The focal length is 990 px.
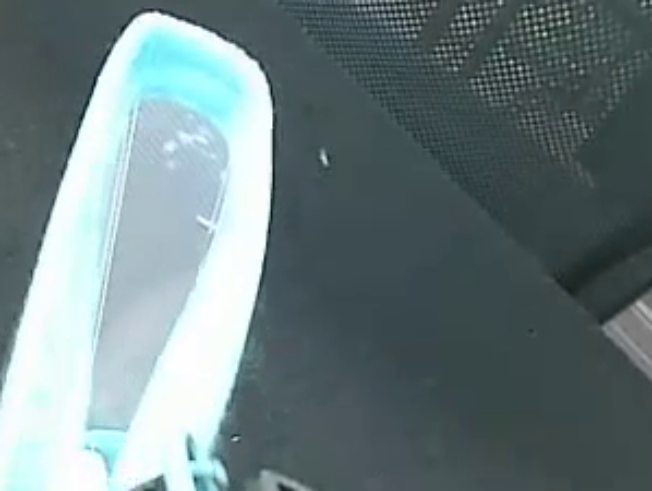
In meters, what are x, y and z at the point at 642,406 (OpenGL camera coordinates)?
(0.147, -0.075, -0.461)

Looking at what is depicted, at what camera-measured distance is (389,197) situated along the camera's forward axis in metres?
0.48

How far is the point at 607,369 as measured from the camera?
46.6 cm

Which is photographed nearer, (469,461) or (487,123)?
(469,461)

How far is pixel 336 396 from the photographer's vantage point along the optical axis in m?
0.40

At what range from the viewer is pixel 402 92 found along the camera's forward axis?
1.921 feet

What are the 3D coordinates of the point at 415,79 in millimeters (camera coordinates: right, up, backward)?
(51, 94, -576)

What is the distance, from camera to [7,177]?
407 mm

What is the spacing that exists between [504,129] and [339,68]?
0.10 m

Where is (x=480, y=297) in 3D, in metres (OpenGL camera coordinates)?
(0.072, -0.025, -0.463)

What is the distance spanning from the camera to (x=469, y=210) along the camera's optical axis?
49.4cm

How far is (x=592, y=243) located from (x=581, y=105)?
0.262 feet

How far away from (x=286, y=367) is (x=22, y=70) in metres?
0.18

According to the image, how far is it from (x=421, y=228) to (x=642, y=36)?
13.3cm

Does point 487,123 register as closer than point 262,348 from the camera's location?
No

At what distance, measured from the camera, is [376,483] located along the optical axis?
1.269 ft

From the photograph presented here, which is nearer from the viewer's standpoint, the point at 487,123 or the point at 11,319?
the point at 11,319

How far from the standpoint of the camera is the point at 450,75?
0.56 metres

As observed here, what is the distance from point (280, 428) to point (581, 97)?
0.803ft

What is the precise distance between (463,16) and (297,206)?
0.506 ft

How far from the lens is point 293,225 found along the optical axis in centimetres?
44.8
